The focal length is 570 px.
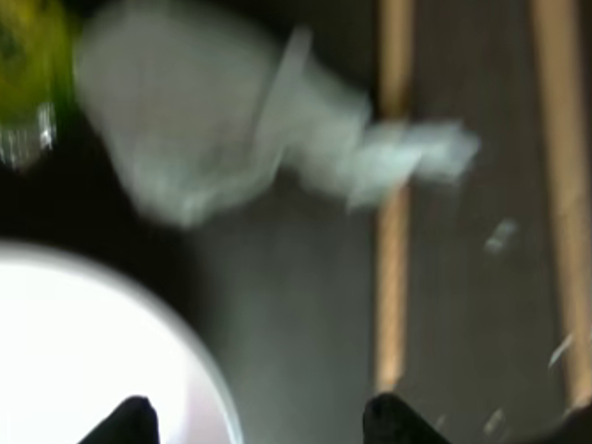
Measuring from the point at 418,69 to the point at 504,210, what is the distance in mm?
57

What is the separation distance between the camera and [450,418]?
0.682 feet

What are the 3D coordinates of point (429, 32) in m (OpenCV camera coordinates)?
(0.043, -0.062, 0.191)

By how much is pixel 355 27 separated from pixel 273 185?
0.06 m

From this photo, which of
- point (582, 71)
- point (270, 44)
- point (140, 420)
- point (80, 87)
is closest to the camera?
point (140, 420)

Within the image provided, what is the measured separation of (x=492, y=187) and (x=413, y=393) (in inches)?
3.02

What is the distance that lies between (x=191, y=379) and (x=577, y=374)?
14.1 centimetres

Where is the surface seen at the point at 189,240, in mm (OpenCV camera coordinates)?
(-34, 6, 181)

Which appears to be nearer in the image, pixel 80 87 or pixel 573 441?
pixel 80 87

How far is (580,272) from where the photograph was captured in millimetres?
210

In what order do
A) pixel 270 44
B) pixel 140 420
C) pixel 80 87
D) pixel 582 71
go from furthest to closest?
pixel 582 71 > pixel 270 44 > pixel 80 87 > pixel 140 420

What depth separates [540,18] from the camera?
198 millimetres

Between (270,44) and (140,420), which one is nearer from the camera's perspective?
(140,420)

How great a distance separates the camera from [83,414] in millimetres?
171

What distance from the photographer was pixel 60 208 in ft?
0.56

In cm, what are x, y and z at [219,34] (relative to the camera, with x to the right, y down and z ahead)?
(-2.2, -5.3, 15.9)

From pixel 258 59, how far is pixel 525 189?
0.348 feet

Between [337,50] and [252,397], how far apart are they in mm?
117

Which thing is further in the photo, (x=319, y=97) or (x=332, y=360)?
(x=332, y=360)

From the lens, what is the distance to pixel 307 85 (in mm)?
160

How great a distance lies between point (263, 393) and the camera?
192 mm

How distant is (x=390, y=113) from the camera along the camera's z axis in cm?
18.9

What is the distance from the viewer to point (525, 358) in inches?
8.33
